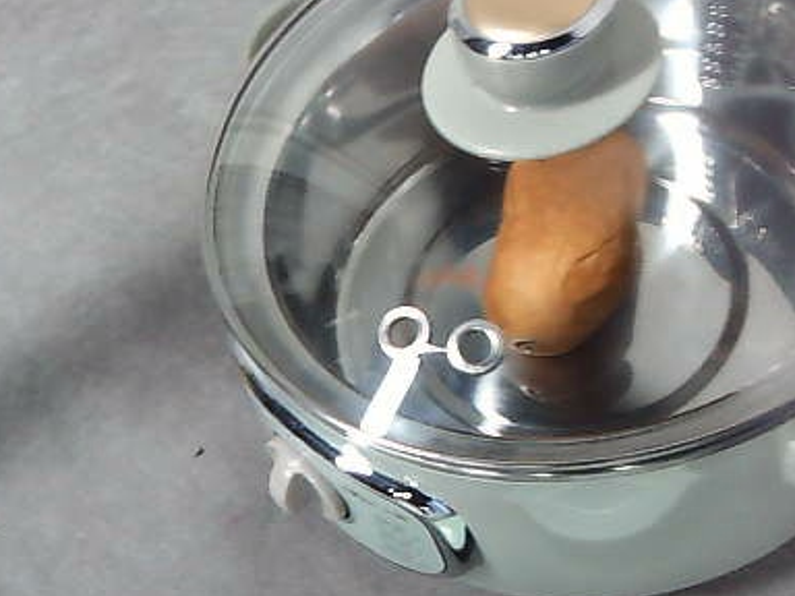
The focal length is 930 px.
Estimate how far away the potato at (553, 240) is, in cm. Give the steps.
Real size: about 5.0 cm
Opposite edges: (497, 231), (636, 254)
Apparent size = sqrt((636 - 497)^2 + (254 - 231)^2) = 141 px
Distance = focal length * real size / apparent size = 930 * 5.0 / 141 = 33.0 cm
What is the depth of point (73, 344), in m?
0.52
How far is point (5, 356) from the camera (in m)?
0.53
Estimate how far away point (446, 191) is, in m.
0.43
